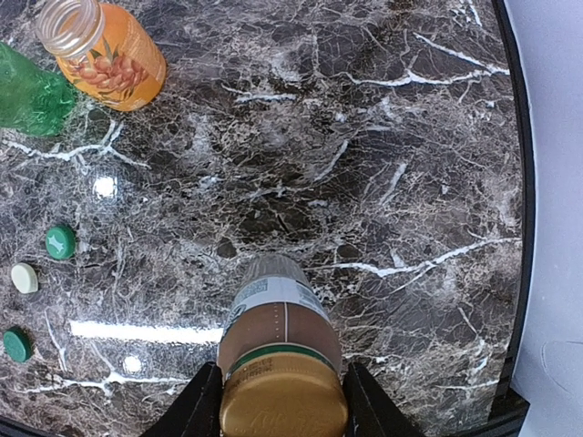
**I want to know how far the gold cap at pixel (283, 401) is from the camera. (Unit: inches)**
3.3 in.

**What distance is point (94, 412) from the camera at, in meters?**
It's 0.253 m away.

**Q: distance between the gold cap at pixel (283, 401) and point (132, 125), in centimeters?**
Straight line: 23.9 cm.

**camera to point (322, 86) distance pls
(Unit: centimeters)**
23.9 cm from the camera.

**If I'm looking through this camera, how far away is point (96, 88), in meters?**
Roughly 0.166 m.

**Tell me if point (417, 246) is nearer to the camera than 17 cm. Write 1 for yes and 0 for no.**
0

